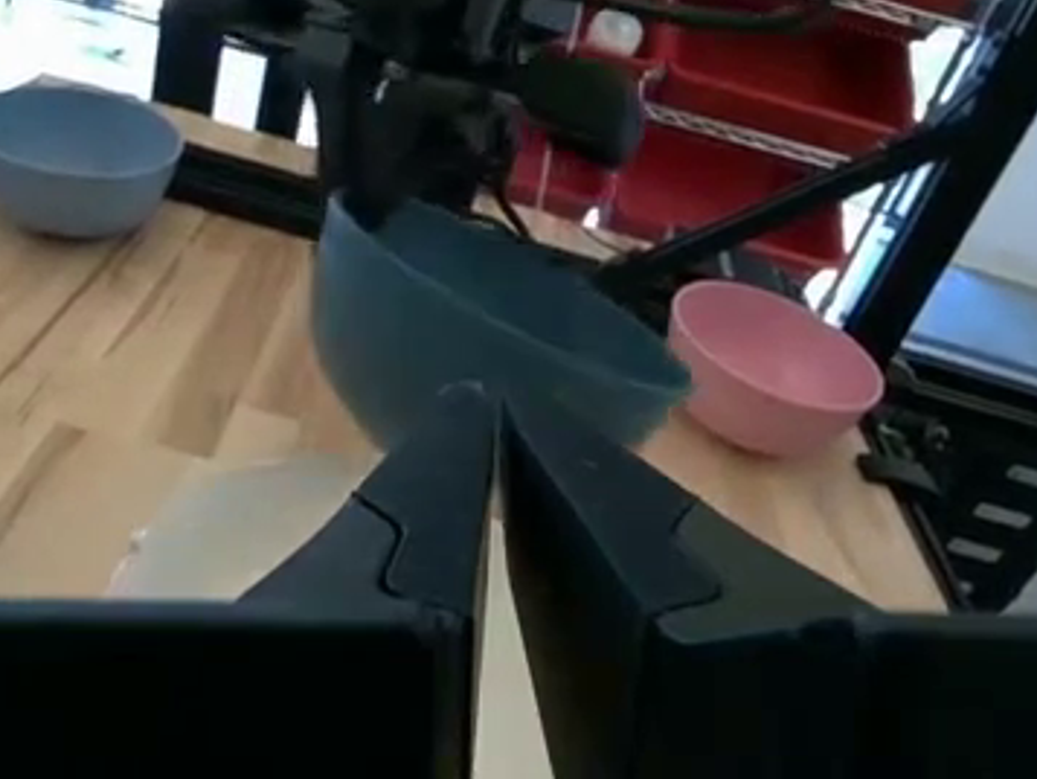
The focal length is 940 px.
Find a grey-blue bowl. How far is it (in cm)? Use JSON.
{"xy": [62, 187], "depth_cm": 62.8}
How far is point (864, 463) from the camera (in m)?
0.69
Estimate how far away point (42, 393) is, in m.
0.53
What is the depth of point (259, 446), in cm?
54.1
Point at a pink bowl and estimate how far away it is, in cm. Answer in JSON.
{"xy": [759, 414], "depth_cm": 62.2}
